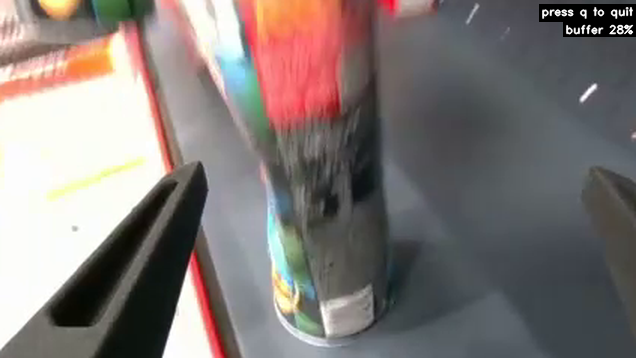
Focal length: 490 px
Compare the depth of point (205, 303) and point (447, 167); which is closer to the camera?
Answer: Point (205, 303).
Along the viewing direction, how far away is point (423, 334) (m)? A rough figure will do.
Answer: 0.27 metres.
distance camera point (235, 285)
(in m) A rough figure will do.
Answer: 0.30 metres.
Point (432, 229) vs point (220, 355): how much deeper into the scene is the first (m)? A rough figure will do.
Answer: 0.05 metres.
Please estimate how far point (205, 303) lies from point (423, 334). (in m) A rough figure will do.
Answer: 0.13 metres.
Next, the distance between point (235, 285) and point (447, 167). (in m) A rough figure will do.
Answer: 0.18 metres.
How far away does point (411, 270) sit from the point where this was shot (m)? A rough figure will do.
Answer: 0.30 metres.
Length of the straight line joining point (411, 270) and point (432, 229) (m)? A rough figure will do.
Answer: 0.04 metres.
